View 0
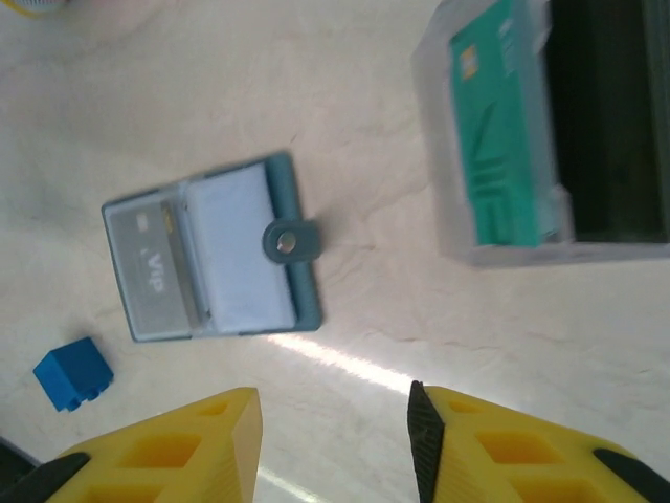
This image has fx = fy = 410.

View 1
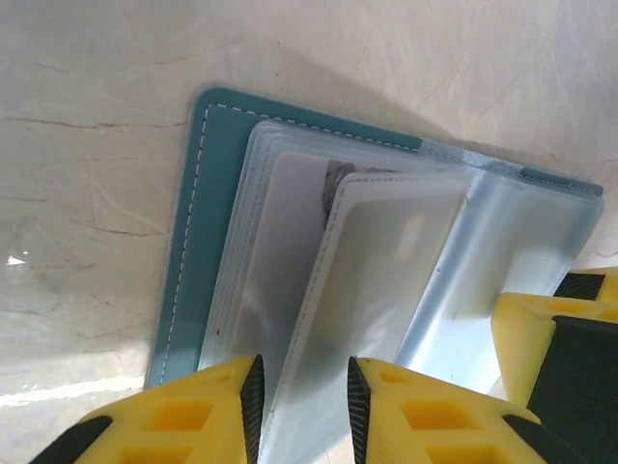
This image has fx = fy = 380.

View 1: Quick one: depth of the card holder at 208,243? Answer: 9.0 centimeters
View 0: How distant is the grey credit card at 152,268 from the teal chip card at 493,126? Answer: 22.4 centimeters
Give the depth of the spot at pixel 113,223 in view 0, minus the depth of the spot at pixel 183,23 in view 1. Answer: 21.3 centimeters
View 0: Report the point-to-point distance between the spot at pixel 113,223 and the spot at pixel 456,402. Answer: 27.1 centimeters
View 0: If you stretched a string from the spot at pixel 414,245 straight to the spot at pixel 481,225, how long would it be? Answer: 4.6 centimeters
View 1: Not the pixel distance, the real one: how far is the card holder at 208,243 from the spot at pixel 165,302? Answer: 1.9 centimeters
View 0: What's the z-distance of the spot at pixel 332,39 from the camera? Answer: 21.5 centimeters
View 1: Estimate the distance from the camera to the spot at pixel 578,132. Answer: 12.9 centimeters
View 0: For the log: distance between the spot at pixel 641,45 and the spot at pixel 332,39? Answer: 14.1 centimeters
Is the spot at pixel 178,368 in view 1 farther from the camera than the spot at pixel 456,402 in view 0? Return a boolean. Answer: true
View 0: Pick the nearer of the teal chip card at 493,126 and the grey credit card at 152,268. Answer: the teal chip card
